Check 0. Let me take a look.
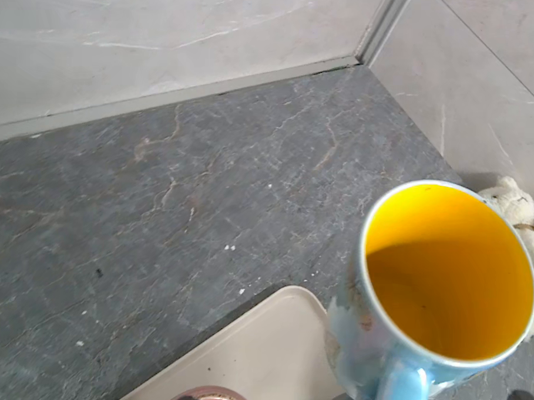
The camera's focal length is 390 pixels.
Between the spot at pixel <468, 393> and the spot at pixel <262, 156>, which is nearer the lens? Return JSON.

{"value": "spot at pixel <468, 393>"}

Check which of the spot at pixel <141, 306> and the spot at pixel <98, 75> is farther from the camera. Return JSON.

{"value": "spot at pixel <98, 75>"}

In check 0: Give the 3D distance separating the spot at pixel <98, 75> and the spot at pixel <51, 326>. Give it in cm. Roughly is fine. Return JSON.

{"value_cm": 28}

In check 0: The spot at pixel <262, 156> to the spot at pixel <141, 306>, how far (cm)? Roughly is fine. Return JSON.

{"value_cm": 25}

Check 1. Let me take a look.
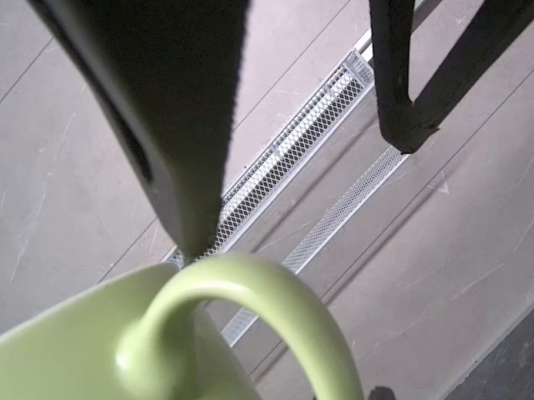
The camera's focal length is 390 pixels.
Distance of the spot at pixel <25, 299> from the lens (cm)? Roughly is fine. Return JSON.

{"value_cm": 68}

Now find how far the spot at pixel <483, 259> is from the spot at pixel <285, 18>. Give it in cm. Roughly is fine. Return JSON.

{"value_cm": 44}

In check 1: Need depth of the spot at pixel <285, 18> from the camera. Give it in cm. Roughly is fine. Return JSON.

{"value_cm": 57}

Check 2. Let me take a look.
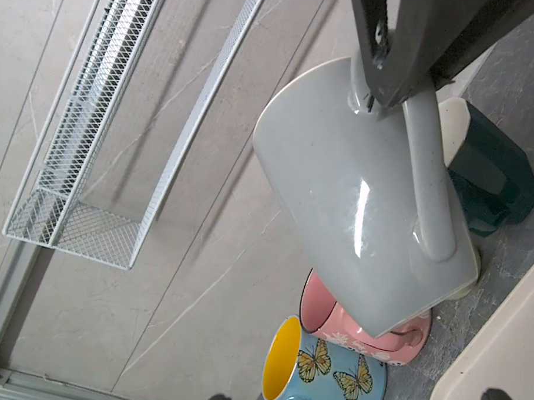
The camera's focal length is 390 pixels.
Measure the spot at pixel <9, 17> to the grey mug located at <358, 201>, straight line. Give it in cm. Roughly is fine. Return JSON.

{"value_cm": 56}

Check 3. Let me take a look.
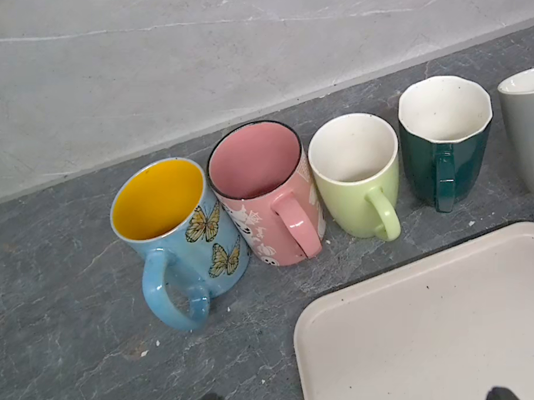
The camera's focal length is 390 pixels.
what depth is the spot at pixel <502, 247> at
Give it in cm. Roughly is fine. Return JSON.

{"value_cm": 35}

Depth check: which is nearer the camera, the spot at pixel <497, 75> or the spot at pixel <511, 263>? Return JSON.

{"value": "spot at pixel <511, 263>"}

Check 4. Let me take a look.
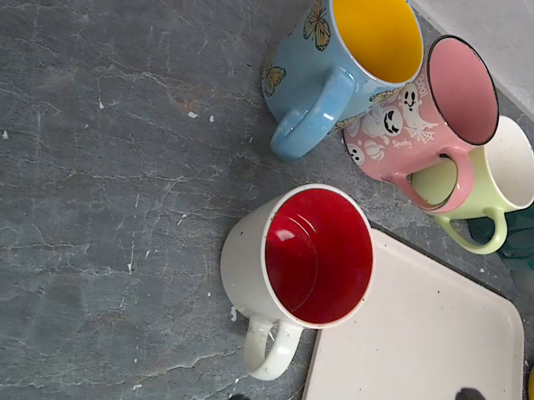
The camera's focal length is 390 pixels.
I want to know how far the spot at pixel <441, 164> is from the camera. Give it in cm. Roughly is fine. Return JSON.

{"value_cm": 33}

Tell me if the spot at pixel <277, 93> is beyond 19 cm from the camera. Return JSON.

{"value": true}

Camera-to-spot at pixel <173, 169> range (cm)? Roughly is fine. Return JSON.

{"value_cm": 31}

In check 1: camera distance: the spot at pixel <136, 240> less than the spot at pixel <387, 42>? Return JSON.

{"value": false}

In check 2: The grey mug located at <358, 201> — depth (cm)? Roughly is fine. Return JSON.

{"value_cm": 15}

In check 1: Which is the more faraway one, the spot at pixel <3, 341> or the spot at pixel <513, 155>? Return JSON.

{"value": "spot at pixel <513, 155>"}

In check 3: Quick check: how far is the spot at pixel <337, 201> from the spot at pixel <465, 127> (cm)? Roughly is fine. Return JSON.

{"value_cm": 14}

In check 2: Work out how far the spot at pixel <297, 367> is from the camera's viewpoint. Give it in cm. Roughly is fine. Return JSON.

{"value_cm": 39}

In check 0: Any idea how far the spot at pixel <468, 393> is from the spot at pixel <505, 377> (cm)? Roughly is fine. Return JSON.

{"value_cm": 8}

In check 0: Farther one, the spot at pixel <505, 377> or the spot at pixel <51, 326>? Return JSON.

{"value": "spot at pixel <505, 377>"}

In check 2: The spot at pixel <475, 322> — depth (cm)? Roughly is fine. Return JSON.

{"value_cm": 34}

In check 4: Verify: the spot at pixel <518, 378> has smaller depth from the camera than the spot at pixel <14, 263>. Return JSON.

{"value": false}

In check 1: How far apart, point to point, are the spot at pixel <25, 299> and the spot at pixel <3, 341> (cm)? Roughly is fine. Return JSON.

{"value_cm": 67}

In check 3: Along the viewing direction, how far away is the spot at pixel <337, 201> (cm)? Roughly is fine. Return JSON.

{"value_cm": 35}

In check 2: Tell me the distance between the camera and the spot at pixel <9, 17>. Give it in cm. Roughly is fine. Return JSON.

{"value_cm": 55}

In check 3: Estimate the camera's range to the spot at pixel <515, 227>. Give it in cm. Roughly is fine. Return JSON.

{"value_cm": 35}

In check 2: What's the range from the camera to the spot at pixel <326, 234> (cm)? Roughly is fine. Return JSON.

{"value_cm": 16}

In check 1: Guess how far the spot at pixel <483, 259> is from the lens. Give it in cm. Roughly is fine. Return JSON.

{"value_cm": 54}

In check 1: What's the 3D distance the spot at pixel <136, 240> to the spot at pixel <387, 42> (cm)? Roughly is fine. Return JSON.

{"value_cm": 57}

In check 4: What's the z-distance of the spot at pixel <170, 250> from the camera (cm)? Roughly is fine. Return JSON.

{"value_cm": 29}

